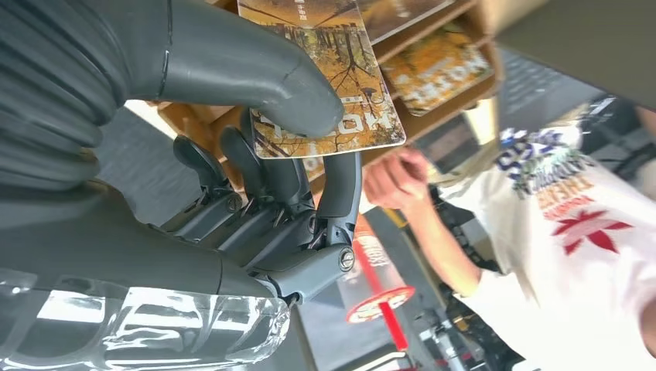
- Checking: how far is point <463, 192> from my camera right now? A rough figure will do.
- Roughly 89 centimetres from the viewpoint.
